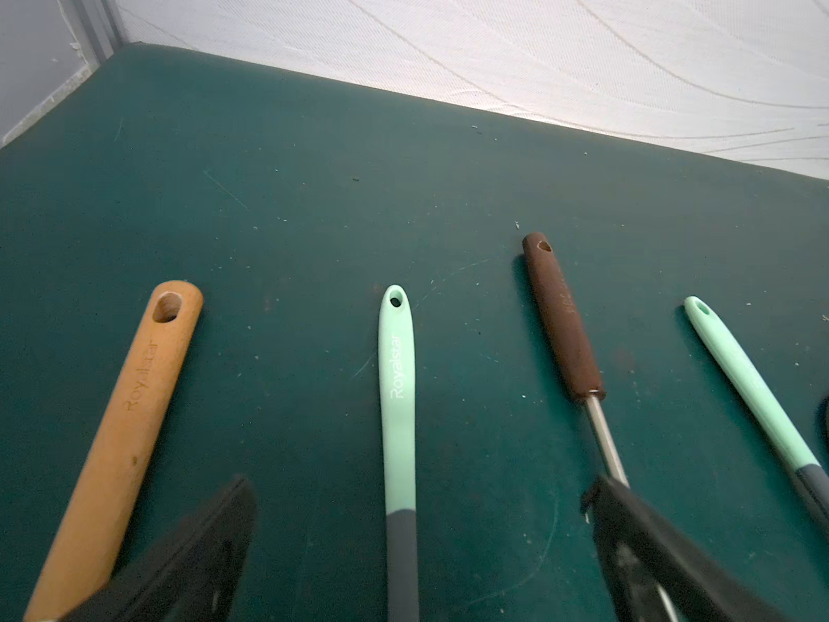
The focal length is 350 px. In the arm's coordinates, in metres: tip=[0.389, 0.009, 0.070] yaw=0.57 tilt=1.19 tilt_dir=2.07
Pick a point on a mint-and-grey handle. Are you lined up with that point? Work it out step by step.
Mint-and-grey handle: pixel (792, 450)
Spot straight below the gripper: (400, 532)
Error right in the picture ≈ 0.210 m
Error up in the picture ≈ 0.040 m
Picture right, in the arm's axes = (cos(yaw), sin(yaw)) = (cos(0.57), sin(0.57)) = (0.842, 0.540)
Picture up, in the arm's axes = (-sin(yaw), cos(yaw)) = (-0.540, 0.842)
Move = error right × picture right + error up × picture up = 0.210 × (0.842, 0.540) + 0.040 × (-0.540, 0.842) = (0.155, 0.147) m
New position = tip + move = (0.389, 0.009) + (0.155, 0.147) = (0.544, 0.156) m
Distance to move = √(0.155² + 0.147²) = 0.214 m
Lined up (within 0.02 m)? 0.214 ≥ 0.02, so no
